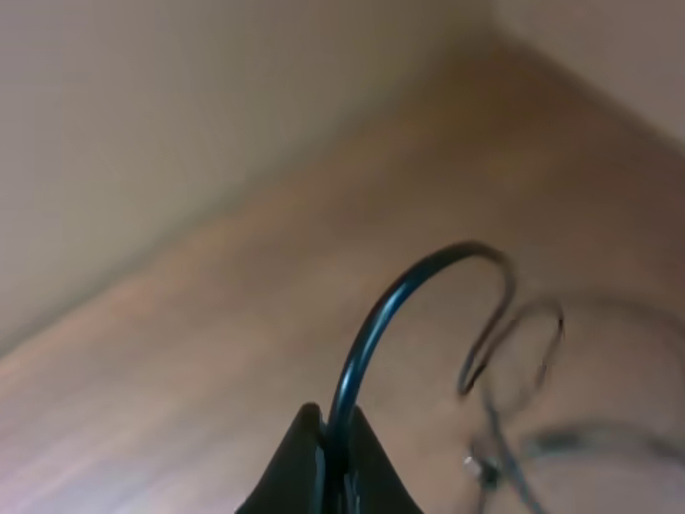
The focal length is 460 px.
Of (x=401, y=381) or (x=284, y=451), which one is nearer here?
(x=284, y=451)

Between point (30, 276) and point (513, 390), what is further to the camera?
point (30, 276)

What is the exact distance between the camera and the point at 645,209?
445 mm

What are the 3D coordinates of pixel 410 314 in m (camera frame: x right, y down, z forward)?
(0.065, 0.055, 0.445)

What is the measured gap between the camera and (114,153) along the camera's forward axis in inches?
17.29

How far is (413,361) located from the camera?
42.5 centimetres

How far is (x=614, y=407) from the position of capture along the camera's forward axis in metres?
0.375

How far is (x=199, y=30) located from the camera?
403 millimetres

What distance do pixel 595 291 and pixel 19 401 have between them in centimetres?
59.5

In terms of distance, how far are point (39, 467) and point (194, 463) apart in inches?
6.67

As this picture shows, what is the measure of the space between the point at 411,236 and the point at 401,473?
0.225 meters

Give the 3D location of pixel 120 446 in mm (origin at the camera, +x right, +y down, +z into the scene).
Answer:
(-217, 185, 444)

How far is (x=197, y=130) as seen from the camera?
474 millimetres

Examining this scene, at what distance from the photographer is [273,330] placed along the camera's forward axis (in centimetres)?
46.7

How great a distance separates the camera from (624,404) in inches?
14.75

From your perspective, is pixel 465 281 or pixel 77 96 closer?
pixel 77 96

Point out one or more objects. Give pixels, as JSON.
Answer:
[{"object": "black strand", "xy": [371, 336]}]

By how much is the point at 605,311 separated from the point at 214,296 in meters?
0.380
